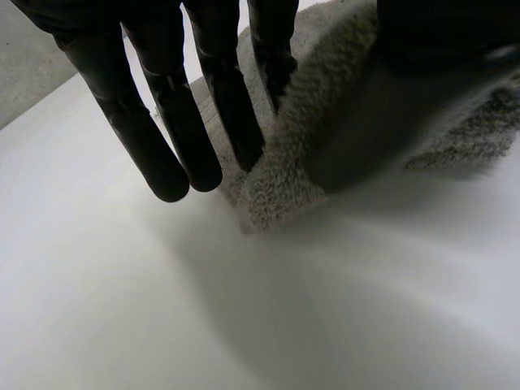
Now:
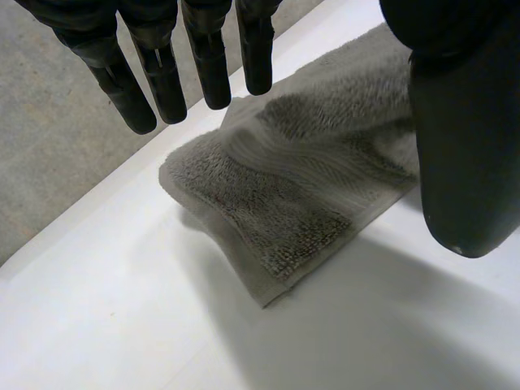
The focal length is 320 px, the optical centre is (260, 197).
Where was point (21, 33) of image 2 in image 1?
out of view
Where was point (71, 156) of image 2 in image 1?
out of view
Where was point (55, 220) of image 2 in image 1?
out of view
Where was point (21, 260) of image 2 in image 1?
out of view
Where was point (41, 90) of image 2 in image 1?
out of view
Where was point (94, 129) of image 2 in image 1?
out of view
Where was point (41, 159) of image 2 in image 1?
out of view
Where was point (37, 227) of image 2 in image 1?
out of view
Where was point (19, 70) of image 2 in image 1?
out of view
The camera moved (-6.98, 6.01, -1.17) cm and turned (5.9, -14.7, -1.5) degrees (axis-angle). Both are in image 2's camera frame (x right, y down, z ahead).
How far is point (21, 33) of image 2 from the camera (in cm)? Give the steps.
In image 1: out of view, so can't triangulate
Depth ≈ 50.6 cm
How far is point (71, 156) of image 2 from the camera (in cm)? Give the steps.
In image 1: out of view, so can't triangulate
Depth ≈ 58.2 cm
